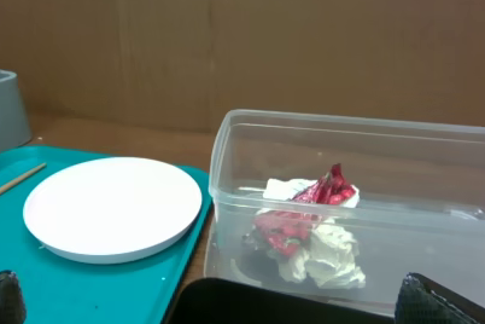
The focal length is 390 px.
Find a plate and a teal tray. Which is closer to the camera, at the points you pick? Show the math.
Plate: pixel (112, 207), depth: about 43.3 cm
Teal tray: pixel (97, 304), depth: about 31.8 cm
Depths: 31.8 < 43.3
Answer: teal tray
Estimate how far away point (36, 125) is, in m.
0.666
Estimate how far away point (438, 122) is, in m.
0.555
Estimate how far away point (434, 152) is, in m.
0.427
